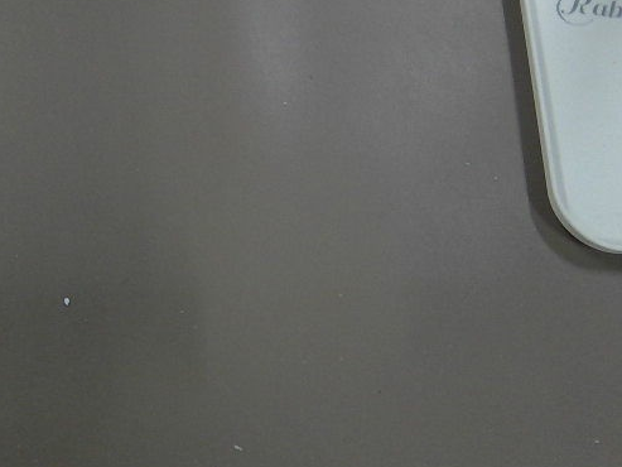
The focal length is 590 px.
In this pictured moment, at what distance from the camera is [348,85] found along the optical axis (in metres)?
0.341

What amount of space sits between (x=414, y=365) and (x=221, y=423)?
9.7cm

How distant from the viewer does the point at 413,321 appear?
30.0 centimetres

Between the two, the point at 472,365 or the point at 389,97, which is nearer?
the point at 472,365

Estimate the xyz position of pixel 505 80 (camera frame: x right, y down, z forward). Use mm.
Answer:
(118, -93, 360)

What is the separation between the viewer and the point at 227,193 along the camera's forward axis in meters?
0.306

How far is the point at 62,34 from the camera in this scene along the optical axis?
321 mm

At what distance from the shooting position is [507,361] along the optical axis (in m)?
0.301

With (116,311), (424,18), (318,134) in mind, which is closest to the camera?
(116,311)

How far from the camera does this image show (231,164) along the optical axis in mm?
312

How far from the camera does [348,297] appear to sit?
29.9 cm

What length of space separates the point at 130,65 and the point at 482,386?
0.828 feet

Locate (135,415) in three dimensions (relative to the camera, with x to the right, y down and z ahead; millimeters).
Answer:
(-79, 82, 264)

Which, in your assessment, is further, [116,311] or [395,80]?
[395,80]

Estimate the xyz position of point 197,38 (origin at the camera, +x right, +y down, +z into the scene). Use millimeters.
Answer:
(-66, -113, 335)

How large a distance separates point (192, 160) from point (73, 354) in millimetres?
113

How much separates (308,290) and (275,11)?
17.2 cm

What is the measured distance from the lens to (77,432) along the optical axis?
25.8 cm

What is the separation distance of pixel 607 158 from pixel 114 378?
0.298 metres

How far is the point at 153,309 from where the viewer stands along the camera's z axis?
11.04 inches

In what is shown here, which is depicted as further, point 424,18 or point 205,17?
point 424,18

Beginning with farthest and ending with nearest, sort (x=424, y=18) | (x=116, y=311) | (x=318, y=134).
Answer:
(x=424, y=18)
(x=318, y=134)
(x=116, y=311)

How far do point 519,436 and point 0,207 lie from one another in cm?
27.7
